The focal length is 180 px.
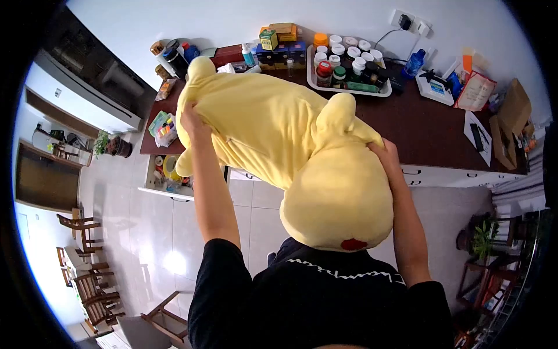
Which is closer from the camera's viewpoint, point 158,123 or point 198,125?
point 198,125

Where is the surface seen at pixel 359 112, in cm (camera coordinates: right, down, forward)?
(27.1, -20.1, 59.4)

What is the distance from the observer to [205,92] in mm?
363

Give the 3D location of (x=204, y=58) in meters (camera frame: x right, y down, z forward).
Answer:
(-0.218, -0.292, 0.382)

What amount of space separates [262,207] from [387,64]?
4.100 feet

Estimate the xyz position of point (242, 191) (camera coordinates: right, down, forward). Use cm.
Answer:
(-32.5, 18.8, 134.2)

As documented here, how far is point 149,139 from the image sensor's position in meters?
0.64

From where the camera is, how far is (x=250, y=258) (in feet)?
4.23

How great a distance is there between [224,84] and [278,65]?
36.2 cm

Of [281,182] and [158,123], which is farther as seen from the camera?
[158,123]

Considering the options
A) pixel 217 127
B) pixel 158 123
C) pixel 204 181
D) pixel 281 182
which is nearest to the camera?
pixel 204 181

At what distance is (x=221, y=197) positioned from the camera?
0.34m

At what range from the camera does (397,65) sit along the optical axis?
23.68 inches

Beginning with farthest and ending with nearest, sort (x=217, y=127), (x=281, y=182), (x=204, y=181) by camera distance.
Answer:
(x=281, y=182) → (x=217, y=127) → (x=204, y=181)

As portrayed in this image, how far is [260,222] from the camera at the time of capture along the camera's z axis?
1.36 meters

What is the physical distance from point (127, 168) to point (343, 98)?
6.978ft

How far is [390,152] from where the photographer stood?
0.35m

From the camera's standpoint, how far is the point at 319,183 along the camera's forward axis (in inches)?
13.49

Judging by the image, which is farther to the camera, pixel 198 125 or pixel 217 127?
pixel 217 127

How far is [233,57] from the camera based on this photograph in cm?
67.3

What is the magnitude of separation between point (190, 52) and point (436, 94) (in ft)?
3.71

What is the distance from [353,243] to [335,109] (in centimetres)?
27.7

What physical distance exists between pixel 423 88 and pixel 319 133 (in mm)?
619
